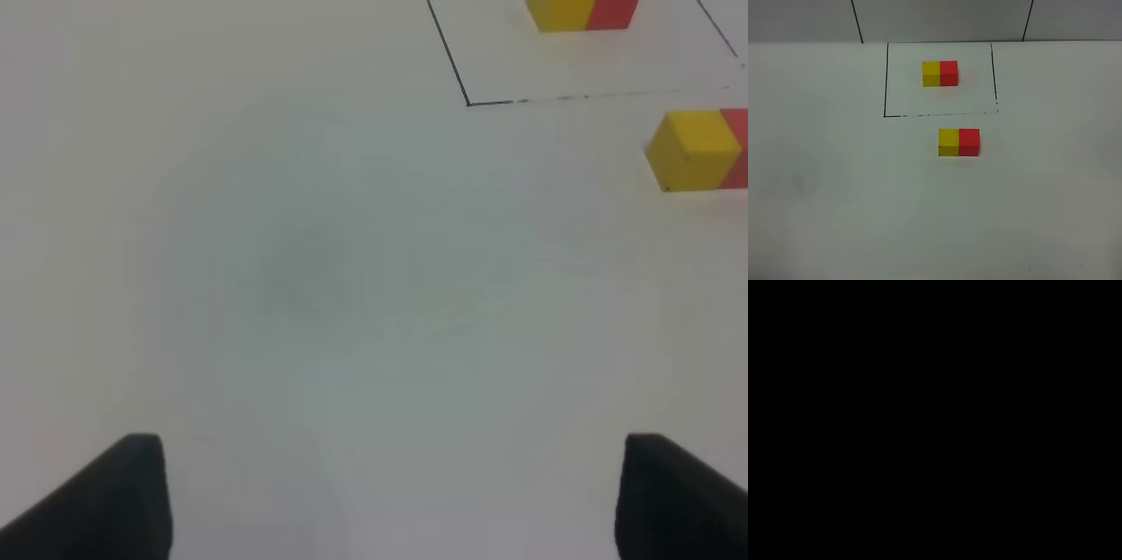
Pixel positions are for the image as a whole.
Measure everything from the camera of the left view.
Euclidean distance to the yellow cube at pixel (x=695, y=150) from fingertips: 0.391 m
